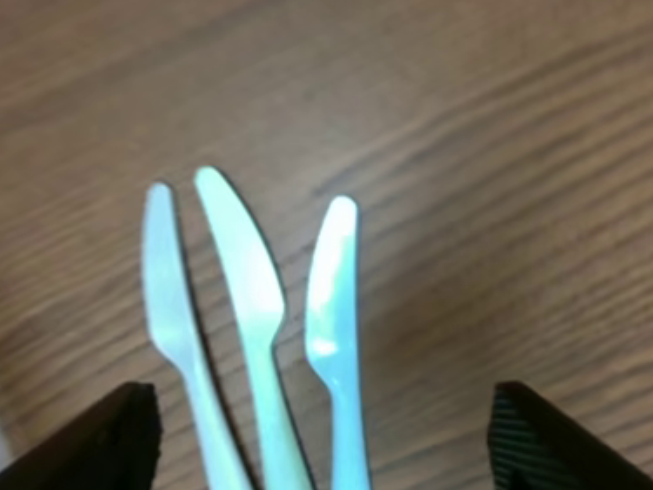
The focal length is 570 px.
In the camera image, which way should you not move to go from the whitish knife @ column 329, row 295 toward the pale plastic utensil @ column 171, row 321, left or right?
right
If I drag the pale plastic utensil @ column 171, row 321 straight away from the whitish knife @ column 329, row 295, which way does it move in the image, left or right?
left
